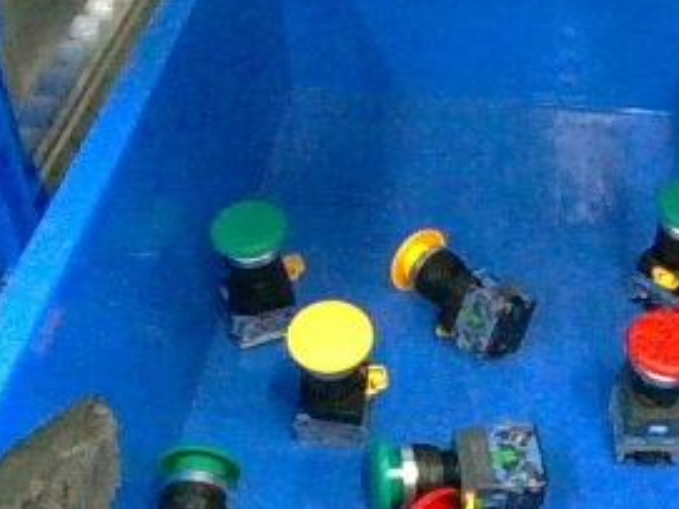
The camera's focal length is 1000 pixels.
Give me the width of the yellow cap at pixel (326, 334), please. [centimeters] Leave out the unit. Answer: 3.8
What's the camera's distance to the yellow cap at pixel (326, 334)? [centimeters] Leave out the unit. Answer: 45.0
